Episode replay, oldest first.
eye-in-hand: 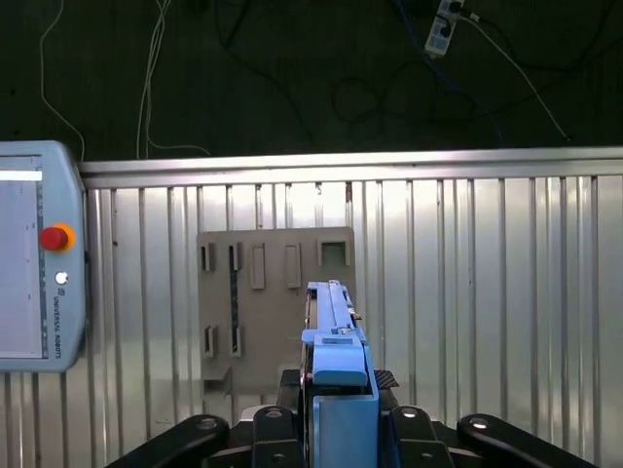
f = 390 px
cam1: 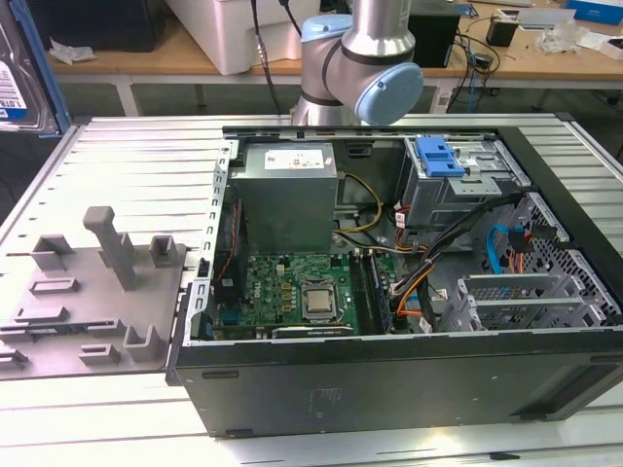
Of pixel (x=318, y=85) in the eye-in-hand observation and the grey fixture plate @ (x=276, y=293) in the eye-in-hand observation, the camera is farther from pixel (x=318, y=85) in the eye-in-hand observation.
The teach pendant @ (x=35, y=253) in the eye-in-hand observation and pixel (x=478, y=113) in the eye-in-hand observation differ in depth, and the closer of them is the teach pendant @ (x=35, y=253) in the eye-in-hand observation.
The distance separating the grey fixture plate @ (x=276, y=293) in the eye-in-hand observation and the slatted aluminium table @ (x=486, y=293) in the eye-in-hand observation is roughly 274 mm.
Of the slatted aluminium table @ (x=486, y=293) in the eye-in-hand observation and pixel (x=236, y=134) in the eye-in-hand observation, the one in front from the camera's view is the slatted aluminium table @ (x=486, y=293) in the eye-in-hand observation.
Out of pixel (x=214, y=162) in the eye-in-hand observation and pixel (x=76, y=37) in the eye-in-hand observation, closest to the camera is pixel (x=214, y=162) in the eye-in-hand observation.
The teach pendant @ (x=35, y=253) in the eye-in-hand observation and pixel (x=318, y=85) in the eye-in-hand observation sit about 1077 mm from each other.
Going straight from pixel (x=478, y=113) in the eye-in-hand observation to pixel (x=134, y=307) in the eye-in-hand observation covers 1241 mm.
